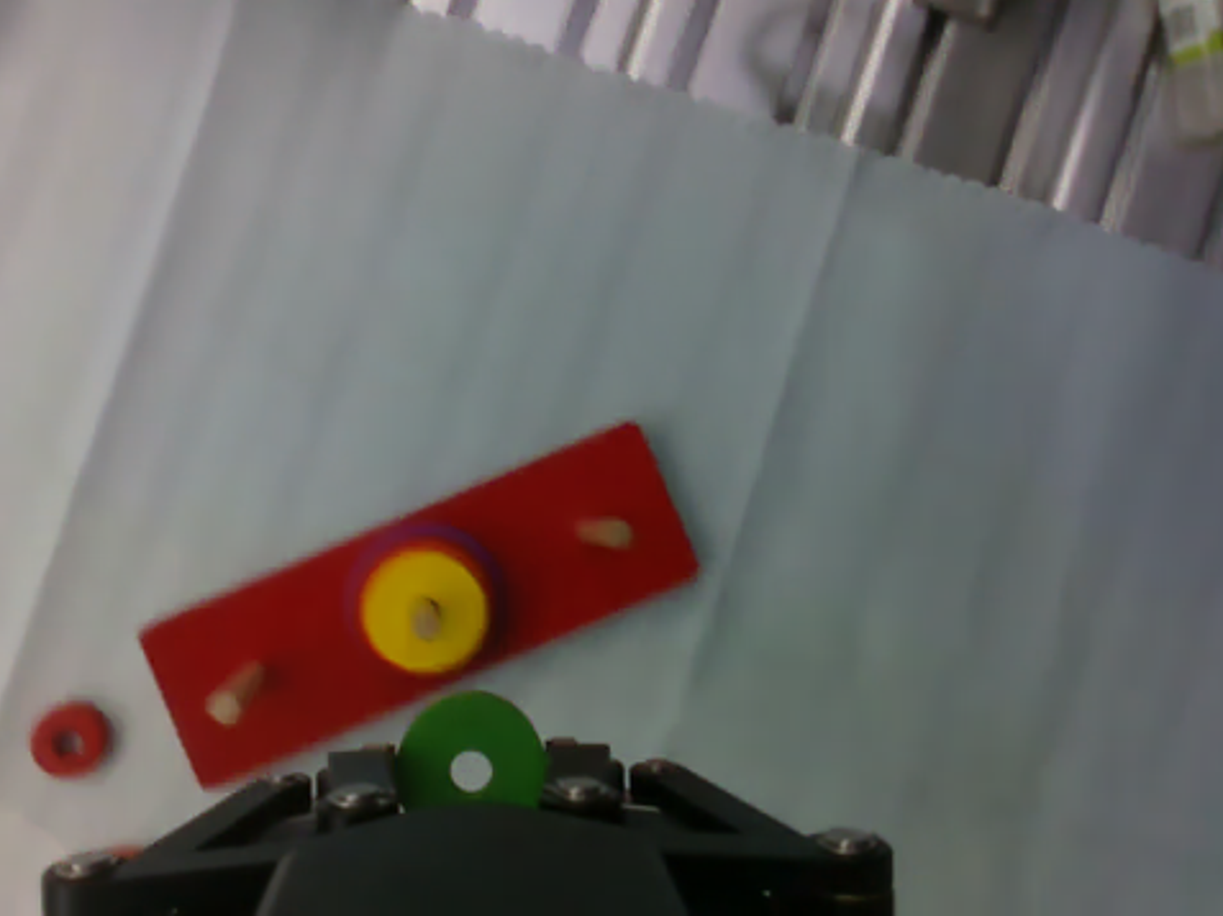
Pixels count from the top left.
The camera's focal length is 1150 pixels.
Q1. Please state which is bigger in real life, the red disc at (x=75, y=727) or the yellow disc at (x=421, y=591). Return JSON.
A1. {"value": "yellow disc"}

Q2. From the camera's view, to reach the red base board at (x=280, y=622), which way must the red disc at (x=75, y=727) travel horizontally? Return JSON.
A2. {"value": "right"}

Q3. Where is the yellow disc at (x=421, y=591) relative to the red disc at (x=75, y=727) in the image, left or right? Return JSON.
A3. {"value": "right"}

